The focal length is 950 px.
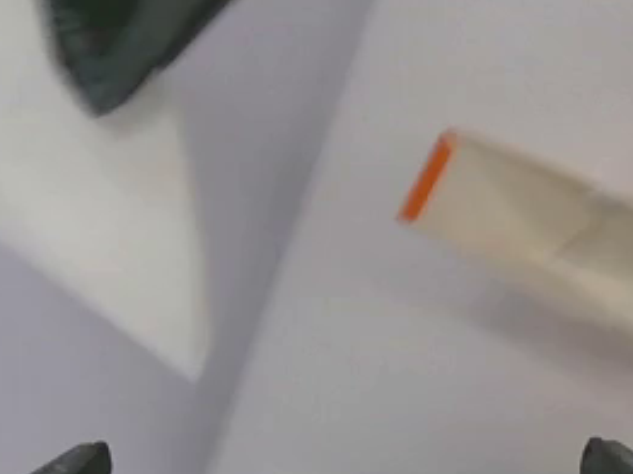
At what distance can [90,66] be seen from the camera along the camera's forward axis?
0.524ft

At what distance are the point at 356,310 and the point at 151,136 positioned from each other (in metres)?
0.531

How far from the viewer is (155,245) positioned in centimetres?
17.4

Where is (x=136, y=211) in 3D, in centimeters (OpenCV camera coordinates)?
(-3.3, -0.4, 17.6)

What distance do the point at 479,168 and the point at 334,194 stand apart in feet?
0.854

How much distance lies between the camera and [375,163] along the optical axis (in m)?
0.721

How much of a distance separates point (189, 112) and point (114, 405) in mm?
233

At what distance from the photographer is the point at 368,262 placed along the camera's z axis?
0.697 metres

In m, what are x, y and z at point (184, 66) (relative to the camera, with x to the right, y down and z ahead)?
(-0.095, -0.123, 0.713)

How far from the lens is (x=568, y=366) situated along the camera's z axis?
21.29 inches

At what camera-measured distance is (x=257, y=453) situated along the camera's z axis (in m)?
0.731

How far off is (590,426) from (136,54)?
1.410ft

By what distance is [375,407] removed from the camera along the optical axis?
649mm

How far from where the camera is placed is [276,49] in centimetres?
75.3

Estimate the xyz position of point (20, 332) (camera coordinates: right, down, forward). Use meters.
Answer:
(-0.211, 0.069, 0.680)

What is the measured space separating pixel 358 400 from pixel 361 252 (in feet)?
0.369

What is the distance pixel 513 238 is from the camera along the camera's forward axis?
1.747ft

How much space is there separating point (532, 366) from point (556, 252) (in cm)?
7.0
